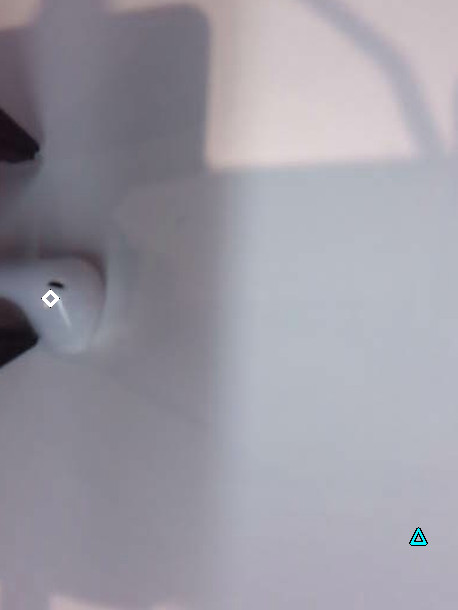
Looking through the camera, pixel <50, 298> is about 9 cm away.
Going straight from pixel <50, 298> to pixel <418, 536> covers 7 cm.
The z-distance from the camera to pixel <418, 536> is 8 cm.
